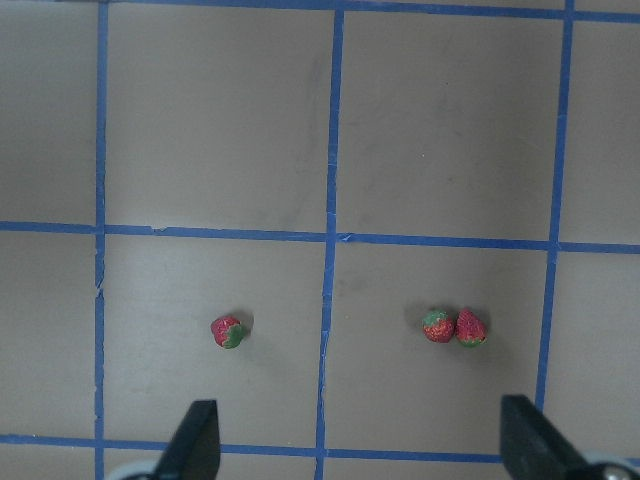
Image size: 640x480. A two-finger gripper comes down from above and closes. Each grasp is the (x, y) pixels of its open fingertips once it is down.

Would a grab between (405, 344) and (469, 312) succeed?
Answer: No

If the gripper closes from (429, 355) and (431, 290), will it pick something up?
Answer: Yes

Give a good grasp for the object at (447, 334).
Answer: [[416, 339], [453, 306]]

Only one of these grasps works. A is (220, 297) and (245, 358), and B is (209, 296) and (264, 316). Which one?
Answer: A

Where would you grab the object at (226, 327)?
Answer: [[208, 313], [251, 343]]

